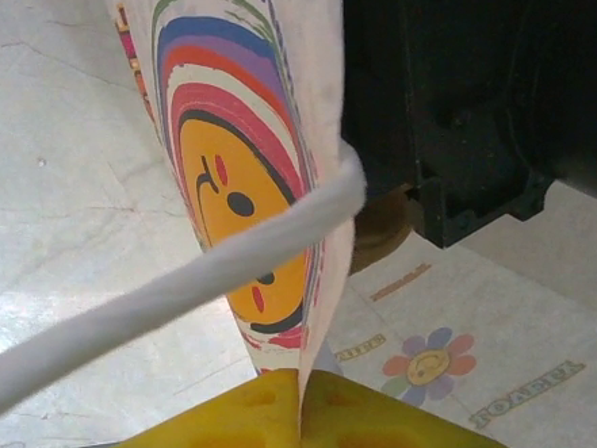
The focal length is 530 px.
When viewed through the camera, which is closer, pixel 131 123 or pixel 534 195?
pixel 534 195

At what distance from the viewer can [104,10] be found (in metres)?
0.271

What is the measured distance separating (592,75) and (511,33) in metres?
0.015

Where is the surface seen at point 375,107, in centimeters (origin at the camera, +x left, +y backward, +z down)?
(-1.4, -9.8, -2.2)

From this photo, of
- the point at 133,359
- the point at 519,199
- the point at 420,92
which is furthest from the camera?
the point at 133,359

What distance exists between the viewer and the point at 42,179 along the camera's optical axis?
0.281 m

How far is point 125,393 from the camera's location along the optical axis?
33.2cm

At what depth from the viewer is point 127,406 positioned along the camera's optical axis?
335 millimetres

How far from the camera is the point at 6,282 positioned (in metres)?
0.287

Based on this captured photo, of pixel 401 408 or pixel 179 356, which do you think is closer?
pixel 401 408

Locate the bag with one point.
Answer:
[236,76]

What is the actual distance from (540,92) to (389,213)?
82mm

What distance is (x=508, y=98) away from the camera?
98 mm

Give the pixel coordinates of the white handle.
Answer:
(141, 306)

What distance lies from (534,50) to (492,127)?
1.5 cm

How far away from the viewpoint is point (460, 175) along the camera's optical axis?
103mm

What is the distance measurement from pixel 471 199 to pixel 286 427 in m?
0.061

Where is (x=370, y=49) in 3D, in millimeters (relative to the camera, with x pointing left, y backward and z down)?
(-12, -91, -30)

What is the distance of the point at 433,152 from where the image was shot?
3.80 inches
